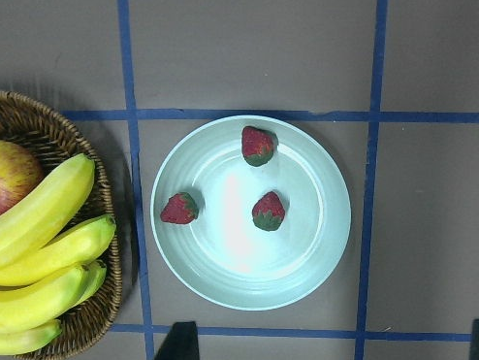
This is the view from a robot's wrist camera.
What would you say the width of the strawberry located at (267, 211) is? 0.033 m.
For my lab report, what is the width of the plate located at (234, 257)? 0.196 m.
